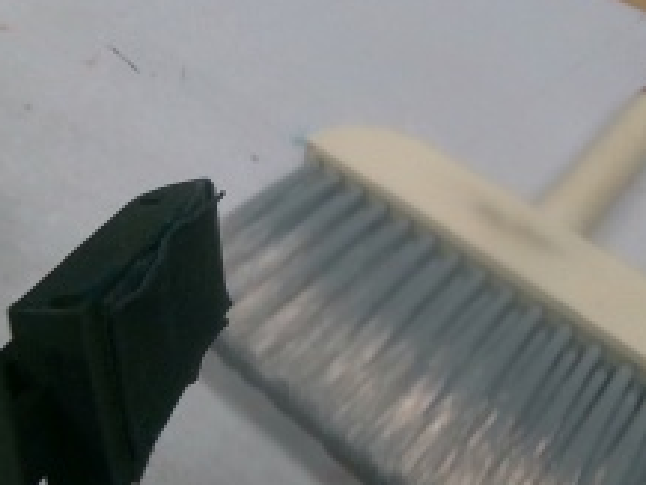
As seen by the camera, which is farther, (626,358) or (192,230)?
(626,358)

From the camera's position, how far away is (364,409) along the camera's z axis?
163 mm

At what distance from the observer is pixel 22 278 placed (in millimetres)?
196

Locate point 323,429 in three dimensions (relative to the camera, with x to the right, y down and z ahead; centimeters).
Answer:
(0.1, 4.6, 16.3)

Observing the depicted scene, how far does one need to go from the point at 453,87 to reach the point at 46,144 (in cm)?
17.0

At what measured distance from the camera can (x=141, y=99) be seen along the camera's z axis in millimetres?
260

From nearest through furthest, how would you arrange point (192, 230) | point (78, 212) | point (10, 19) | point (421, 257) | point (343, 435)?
point (192, 230) → point (343, 435) → point (421, 257) → point (78, 212) → point (10, 19)

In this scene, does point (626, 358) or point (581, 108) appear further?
point (581, 108)

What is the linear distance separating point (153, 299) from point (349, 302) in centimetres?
10.7

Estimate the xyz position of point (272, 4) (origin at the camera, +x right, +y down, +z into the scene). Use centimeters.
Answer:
(-2.5, -12.1, 32.7)

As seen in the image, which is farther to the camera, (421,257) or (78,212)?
(78,212)

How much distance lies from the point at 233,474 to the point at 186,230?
9.4 centimetres

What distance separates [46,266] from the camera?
20.0 cm

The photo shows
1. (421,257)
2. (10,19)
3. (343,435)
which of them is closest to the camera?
(343,435)

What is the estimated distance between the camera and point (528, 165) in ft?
0.845

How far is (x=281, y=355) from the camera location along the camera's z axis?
0.172 meters

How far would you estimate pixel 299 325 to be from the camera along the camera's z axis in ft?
0.580

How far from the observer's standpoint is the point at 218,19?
12.24 inches

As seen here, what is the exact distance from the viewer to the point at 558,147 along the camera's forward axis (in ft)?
0.882

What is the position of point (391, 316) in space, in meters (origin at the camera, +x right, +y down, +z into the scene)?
(0.019, 0.020, 0.180)

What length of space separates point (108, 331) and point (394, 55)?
26.3cm

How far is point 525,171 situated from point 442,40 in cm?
10.4

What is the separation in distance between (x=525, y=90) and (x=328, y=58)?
9.5 centimetres
